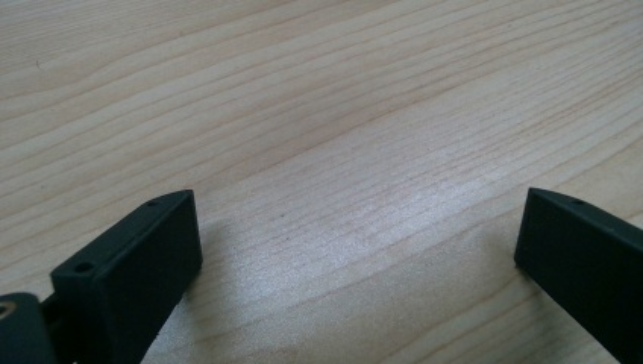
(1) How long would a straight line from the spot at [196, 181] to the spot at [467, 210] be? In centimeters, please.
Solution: Roughly 7.9 cm in a straight line.
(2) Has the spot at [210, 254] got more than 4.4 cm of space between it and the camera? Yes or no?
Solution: Yes.
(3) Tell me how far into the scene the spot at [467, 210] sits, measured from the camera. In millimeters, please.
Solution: The camera is 93 mm from the spot at [467, 210].
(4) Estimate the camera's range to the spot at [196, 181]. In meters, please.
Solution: The depth is 0.098 m.
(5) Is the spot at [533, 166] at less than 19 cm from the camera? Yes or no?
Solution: Yes.
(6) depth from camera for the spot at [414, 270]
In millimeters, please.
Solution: The depth is 86 mm.
